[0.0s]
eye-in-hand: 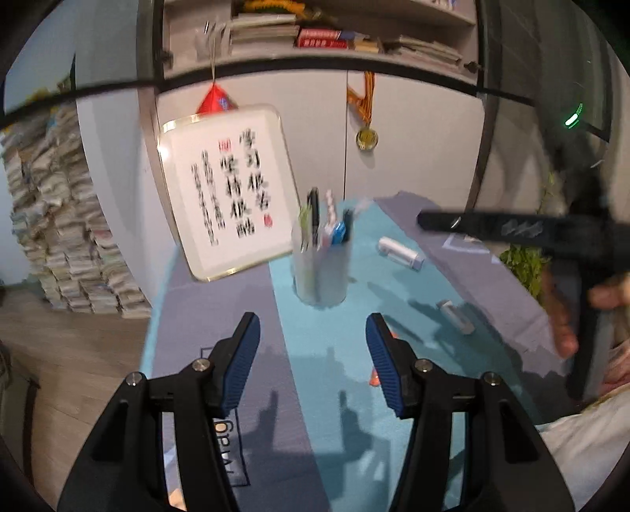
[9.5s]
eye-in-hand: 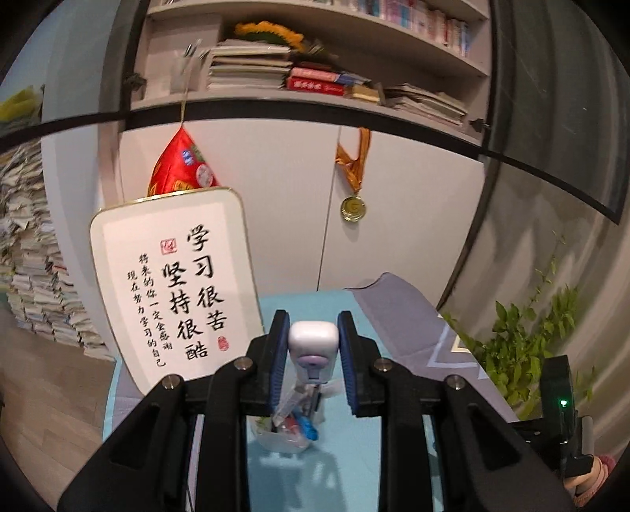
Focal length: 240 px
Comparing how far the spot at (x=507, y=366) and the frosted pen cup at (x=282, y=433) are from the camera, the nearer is the frosted pen cup at (x=282, y=433).
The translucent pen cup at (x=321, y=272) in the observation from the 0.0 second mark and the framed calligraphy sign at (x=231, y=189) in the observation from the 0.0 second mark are eighteen centimetres apart.
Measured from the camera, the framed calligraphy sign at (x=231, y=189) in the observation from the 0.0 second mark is thirty-two centimetres away.
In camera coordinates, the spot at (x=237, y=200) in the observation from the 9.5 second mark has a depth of twenty-seven centimetres.
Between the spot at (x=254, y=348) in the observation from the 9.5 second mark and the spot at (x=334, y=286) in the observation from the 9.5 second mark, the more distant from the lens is the spot at (x=334, y=286) in the observation from the 9.5 second mark.
